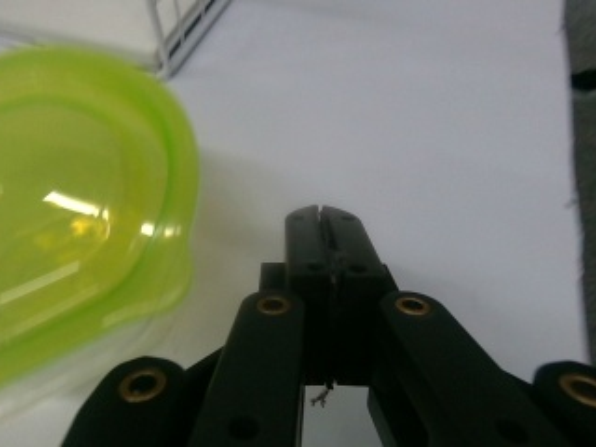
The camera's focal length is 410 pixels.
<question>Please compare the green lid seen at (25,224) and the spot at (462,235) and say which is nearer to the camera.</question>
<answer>The green lid seen at (25,224)</answer>
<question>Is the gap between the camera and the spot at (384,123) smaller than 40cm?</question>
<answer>Yes</answer>
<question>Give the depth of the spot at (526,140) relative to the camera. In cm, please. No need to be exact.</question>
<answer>Approximately 20cm</answer>
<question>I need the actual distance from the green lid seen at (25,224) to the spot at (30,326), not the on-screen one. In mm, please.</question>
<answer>Approximately 35mm</answer>
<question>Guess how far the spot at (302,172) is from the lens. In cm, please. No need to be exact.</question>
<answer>Approximately 18cm</answer>
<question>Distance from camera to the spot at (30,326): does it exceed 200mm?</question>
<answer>No</answer>
